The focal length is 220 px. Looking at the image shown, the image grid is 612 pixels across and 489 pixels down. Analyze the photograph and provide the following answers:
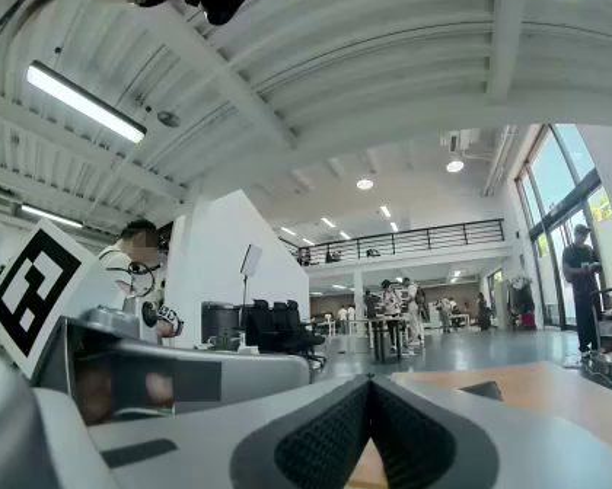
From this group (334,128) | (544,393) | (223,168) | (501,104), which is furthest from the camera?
(223,168)

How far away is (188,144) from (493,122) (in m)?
3.054

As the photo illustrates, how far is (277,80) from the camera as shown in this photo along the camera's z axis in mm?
1661

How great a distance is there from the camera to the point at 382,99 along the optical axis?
1.712 metres

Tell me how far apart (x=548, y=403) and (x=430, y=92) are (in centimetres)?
227.5

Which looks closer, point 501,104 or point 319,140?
point 501,104

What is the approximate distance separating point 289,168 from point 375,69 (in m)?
1.276

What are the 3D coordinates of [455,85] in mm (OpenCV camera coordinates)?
(1135, -1412, 1375)

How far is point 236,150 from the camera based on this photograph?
2.511 m

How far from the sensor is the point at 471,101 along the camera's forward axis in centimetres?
136.6

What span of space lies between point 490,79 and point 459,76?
0.254 meters

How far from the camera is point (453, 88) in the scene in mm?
1403

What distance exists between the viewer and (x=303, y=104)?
188.7 centimetres

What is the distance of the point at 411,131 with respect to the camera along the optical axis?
170.4cm

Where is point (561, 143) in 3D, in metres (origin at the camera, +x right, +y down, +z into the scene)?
(4.482, -2.170, 2.168)

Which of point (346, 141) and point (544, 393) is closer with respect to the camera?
point (544, 393)

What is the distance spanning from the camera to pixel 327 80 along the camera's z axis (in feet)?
5.301

